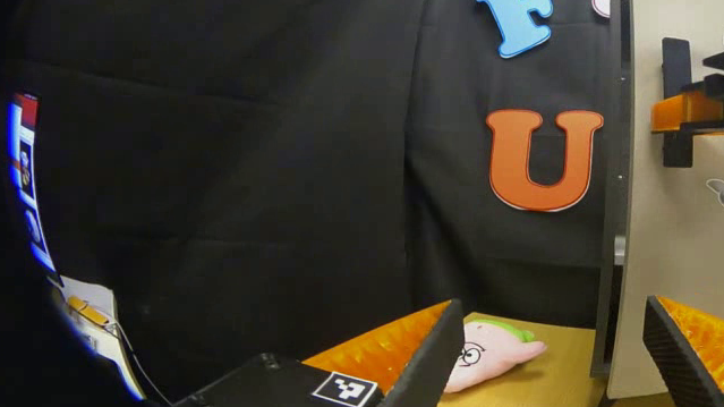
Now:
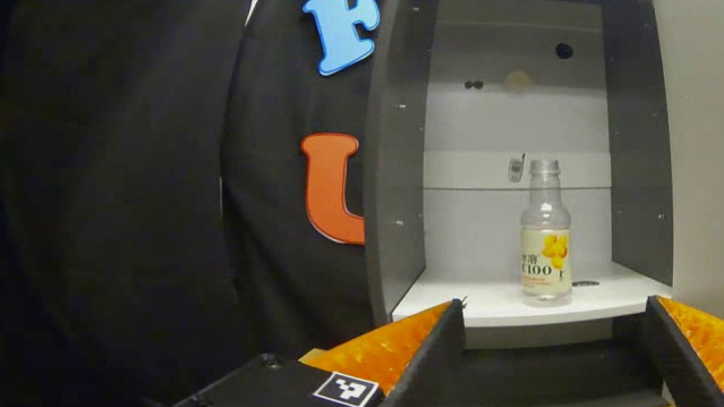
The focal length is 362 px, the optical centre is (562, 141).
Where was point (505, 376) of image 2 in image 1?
hidden
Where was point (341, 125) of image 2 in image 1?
[527, 102]
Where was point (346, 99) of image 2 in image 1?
[531, 79]
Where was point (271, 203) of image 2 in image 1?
[453, 172]
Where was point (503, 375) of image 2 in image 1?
hidden
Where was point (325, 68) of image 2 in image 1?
[505, 52]
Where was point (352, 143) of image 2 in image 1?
[537, 118]
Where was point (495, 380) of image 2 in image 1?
hidden
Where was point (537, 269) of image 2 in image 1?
out of view
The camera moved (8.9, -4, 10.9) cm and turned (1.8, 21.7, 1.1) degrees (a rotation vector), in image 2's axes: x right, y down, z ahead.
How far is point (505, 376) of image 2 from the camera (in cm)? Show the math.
Same point in image 1: hidden, so can't triangulate
Depth ≈ 45.6 cm
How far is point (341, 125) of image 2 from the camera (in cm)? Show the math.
Same point in image 1: (527, 102)
Lens distortion: too large to triangulate
Depth ≈ 77.8 cm
